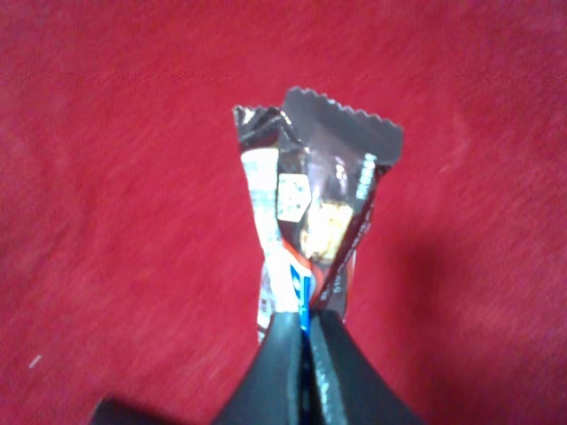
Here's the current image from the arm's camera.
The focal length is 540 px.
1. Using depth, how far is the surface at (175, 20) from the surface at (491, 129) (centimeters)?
15.7 cm.
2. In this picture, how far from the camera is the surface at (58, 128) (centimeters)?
26.0 cm.
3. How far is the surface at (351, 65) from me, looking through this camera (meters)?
0.255 m.
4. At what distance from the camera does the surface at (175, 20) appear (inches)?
10.0 in.
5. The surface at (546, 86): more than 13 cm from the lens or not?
Yes.
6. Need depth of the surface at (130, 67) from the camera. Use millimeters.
257 mm.
